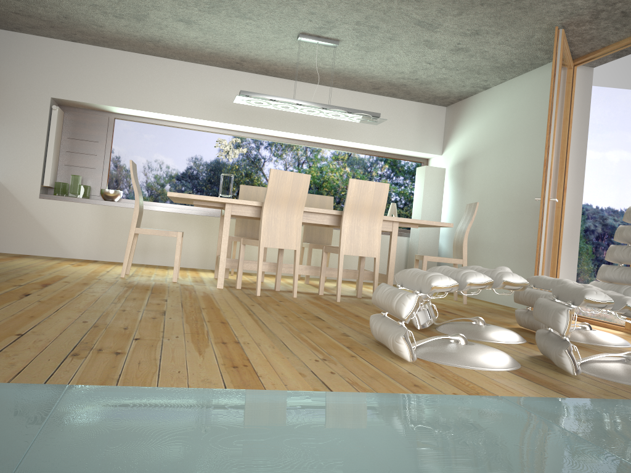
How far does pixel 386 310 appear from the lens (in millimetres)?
2641

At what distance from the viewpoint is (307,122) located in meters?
6.91

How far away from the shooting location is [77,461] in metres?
1.10

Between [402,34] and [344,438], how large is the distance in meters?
4.35

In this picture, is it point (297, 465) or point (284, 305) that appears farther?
point (284, 305)

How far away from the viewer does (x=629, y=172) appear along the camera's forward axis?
705 inches

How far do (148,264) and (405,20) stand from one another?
3922mm

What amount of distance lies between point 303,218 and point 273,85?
267 cm

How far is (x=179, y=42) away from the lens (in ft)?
19.2

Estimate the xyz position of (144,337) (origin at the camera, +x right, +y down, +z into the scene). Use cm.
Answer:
(-74, 50, 235)

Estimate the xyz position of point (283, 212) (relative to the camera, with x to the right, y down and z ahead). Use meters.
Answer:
(-0.26, -0.07, 4.47)

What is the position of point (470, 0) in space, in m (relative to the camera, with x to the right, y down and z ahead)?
(1.20, -1.70, 4.22)

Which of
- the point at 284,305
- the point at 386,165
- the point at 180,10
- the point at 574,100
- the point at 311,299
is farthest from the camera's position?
the point at 386,165

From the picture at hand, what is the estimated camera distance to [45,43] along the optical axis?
20.1ft

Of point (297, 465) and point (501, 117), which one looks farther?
point (501, 117)

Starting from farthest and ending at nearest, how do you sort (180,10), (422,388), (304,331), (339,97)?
(339,97) → (180,10) → (304,331) → (422,388)

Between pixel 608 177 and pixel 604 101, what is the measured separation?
8.21 ft

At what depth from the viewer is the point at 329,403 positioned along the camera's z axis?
166 centimetres

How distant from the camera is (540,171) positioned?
534 centimetres

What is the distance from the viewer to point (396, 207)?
7324 millimetres

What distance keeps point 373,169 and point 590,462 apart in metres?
6.34

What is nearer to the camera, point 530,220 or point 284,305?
point 284,305

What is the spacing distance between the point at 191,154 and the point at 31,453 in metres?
6.07
